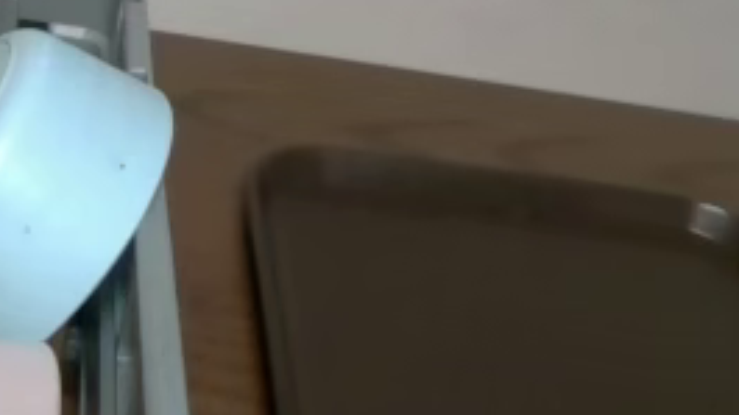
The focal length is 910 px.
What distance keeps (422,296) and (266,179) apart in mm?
100

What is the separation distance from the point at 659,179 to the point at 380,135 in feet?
0.589

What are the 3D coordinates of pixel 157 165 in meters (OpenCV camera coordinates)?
(-0.060, -0.012, 0.251)

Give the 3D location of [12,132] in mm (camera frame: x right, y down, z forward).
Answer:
(-94, -20, 228)

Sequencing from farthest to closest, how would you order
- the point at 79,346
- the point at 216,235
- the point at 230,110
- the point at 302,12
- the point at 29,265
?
1. the point at 302,12
2. the point at 230,110
3. the point at 216,235
4. the point at 79,346
5. the point at 29,265

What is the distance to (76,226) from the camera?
0.232 m

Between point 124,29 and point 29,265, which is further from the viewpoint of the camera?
point 124,29

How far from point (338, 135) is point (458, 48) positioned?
5.79 inches

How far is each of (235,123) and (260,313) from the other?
164 millimetres

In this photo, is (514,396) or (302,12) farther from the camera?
(302,12)

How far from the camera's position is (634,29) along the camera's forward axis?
652 millimetres

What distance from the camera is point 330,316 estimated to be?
390 mm

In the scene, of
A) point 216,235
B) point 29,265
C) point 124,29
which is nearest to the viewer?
point 29,265

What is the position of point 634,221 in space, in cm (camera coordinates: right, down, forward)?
(14.2, 0.7, 53.1)

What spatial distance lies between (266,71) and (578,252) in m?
0.224

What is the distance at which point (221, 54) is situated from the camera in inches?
22.99

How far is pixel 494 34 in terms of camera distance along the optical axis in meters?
0.637

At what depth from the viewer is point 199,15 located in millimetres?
591

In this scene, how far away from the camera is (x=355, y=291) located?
408 mm

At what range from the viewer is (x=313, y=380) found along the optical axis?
35.4 centimetres

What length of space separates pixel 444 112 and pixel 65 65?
1.223 feet

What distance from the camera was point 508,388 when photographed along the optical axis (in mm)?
384

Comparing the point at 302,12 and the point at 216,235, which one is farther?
the point at 302,12
